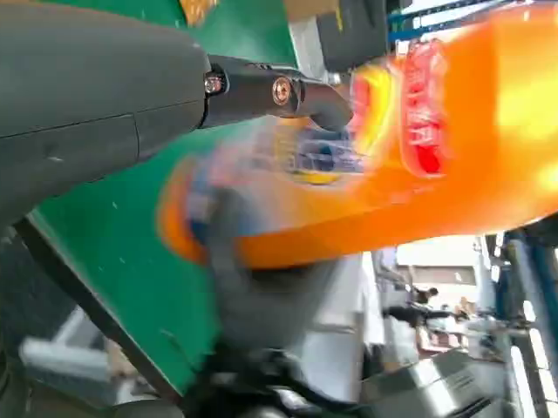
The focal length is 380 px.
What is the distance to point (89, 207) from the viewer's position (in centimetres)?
32.1

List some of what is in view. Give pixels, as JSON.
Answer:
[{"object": "blurred bottle", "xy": [416, 157]}]

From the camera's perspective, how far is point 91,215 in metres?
0.324

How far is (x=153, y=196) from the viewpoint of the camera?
0.398 meters

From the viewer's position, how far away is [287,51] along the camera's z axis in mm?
788
